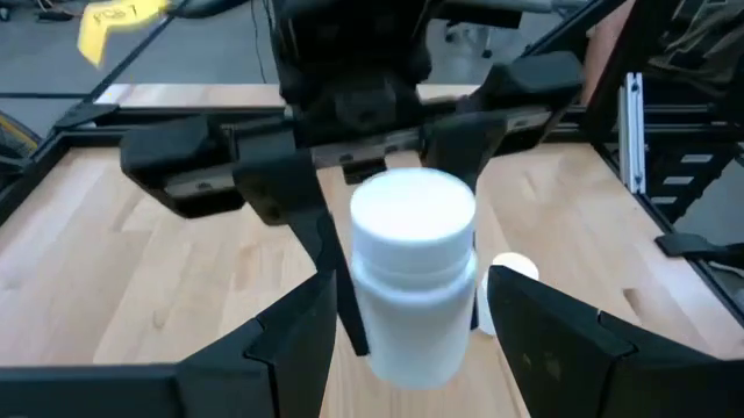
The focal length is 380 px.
Does the bottle @ (414, 279) stretch wider than 50 mm? Answer yes or no.
no
please estimate depth for the bottle @ (414, 279)
99 mm
Give an estimate of the overall length of the bottle @ (414, 279).
76 mm
